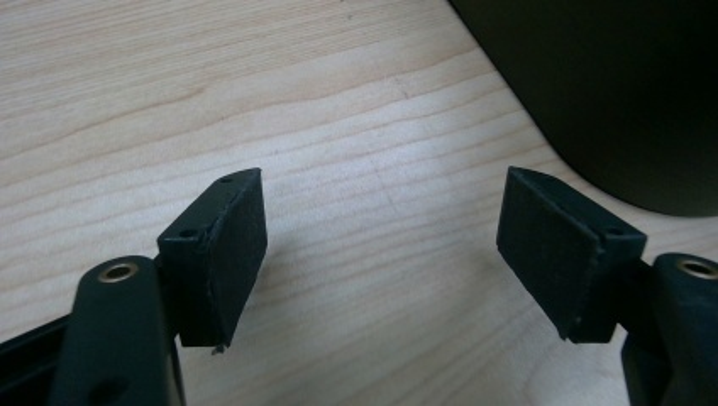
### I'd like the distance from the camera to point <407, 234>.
0.112 m.

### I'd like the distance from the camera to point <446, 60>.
0.143 m.

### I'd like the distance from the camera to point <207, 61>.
0.141 m.

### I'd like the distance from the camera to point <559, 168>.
0.123 m.

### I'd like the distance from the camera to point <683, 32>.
0.078 m.

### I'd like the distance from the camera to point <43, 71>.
0.137 m.

